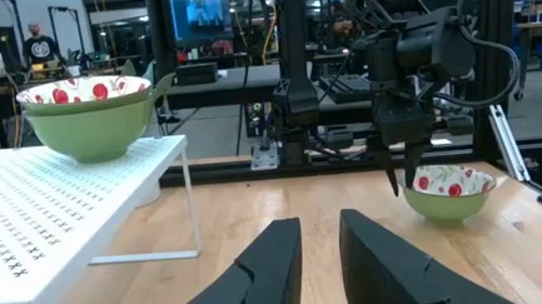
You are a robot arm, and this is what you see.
Quick one: depth of the bowl @ (436, 197)?
19.2 inches.
What's the left-right separation from the fingertips to the bowl @ (436, 197)?
Right 7.1 inches.
